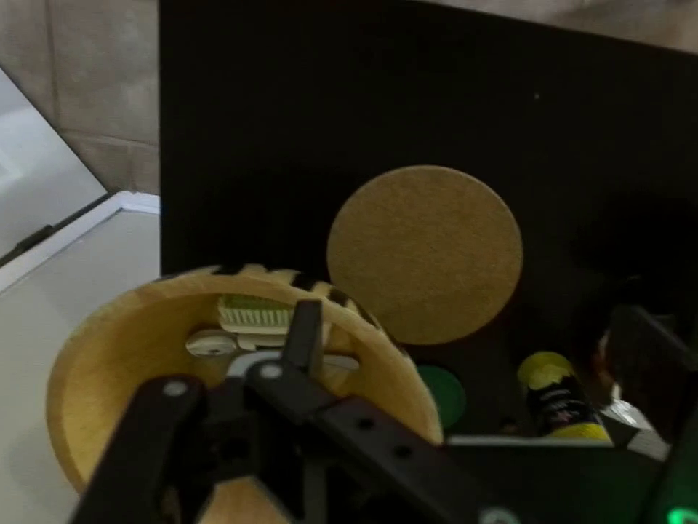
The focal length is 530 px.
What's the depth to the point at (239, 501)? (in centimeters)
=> It's roughly 52 centimeters from the lens.
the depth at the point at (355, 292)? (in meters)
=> Close to 0.52 meters.
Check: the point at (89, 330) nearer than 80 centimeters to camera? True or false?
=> True
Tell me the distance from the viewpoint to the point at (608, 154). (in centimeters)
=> That's 45 centimeters.
